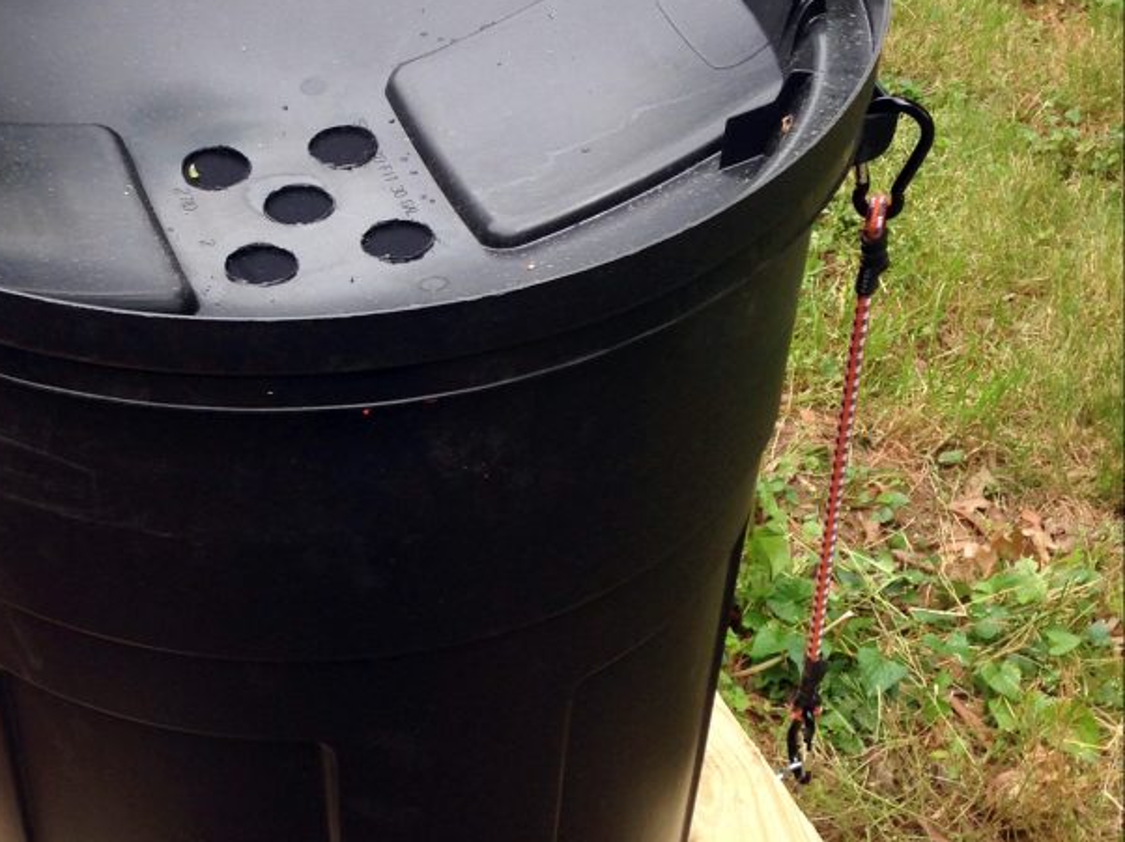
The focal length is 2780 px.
The real width of the metal hook clip @ (881, 142) is roughly 0.04m.
The estimate for the length of the metal hook clip @ (881, 142) is 0.07m.
